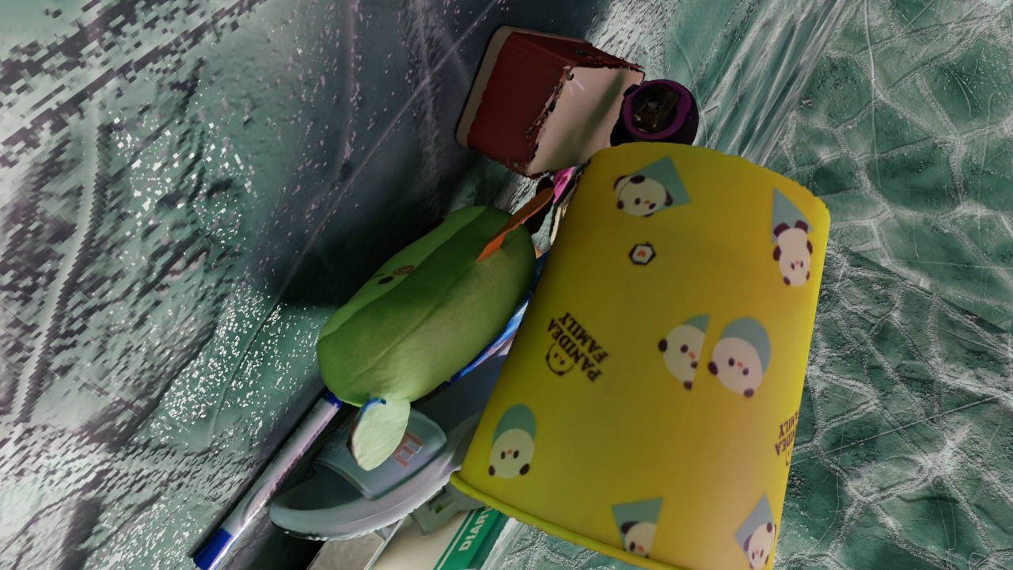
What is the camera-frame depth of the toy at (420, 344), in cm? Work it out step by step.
Opposite edges: (550, 180), (346, 403)
True size parallel to the image plane ≈ 20.3 cm
Size in pixels = sqrt((550 - 346)^2 + (403 - 180)^2) = 302 px
Focal length ≈ 730 px
Depth = focal length * true size / size in pixels = 730 * 20.3 / 302 = 49.1 cm
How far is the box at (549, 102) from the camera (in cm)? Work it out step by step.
Opposite edges: (476, 72), (610, 134)
True size parallel to the image plane ≈ 10.8 cm
Size in pixels = sqrt((610 - 476)^2 + (134 - 72)^2) = 148 px
Depth = focal length * true size / size in pixels = 730 * 10.8 / 148 = 53.3 cm
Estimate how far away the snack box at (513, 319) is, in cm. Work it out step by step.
Opposite edges: (548, 250), (453, 382)
True size parallel to the image plane ≈ 14.9 cm
Size in pixels = sqrt((548 - 453)^2 + (382 - 250)^2) = 163 px
Depth = focal length * true size / size in pixels = 730 * 14.9 / 163 = 66.7 cm
